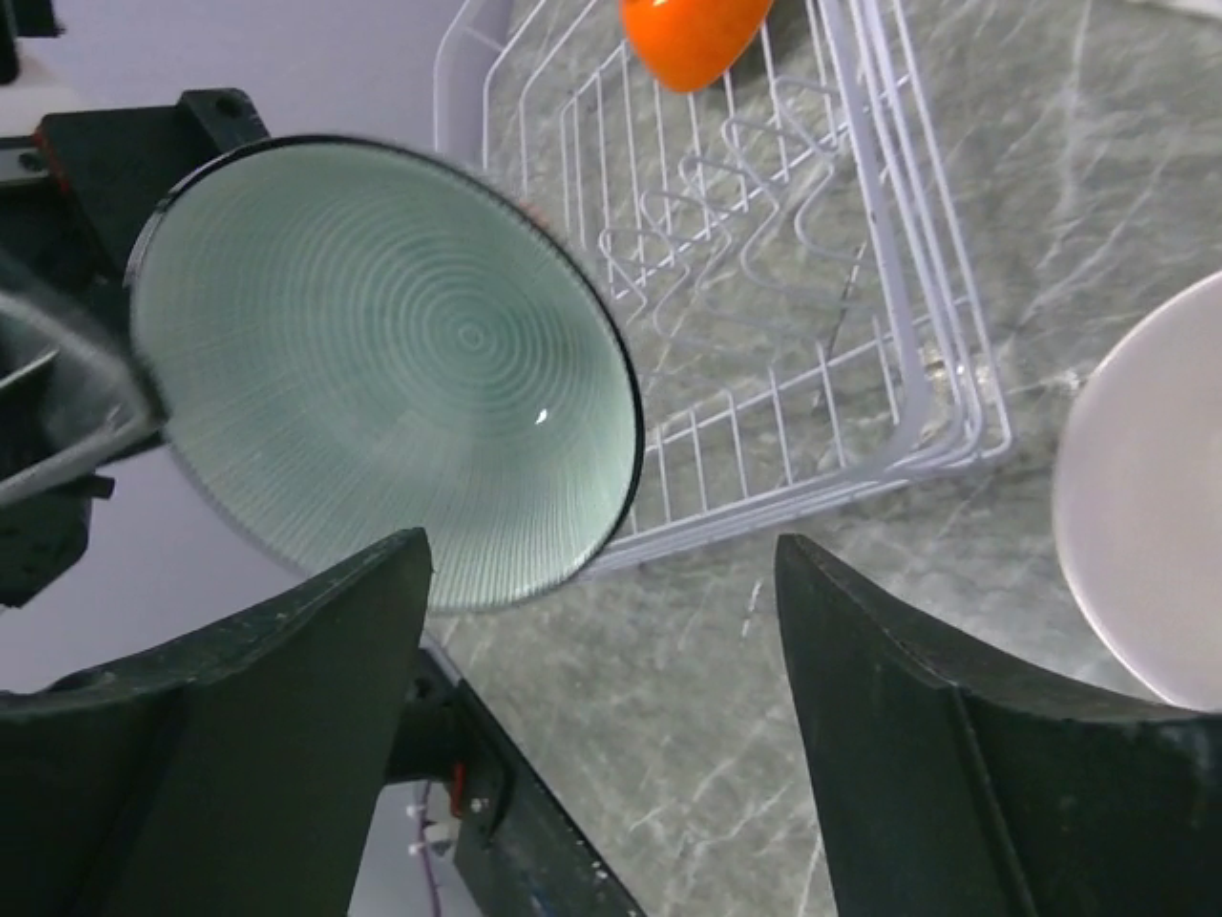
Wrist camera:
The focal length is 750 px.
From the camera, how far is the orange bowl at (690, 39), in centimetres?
41.1
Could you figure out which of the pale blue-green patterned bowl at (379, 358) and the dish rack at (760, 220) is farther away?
dish rack
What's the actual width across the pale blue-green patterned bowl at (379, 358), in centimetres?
11.3
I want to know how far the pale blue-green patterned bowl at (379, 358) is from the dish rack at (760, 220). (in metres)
0.296
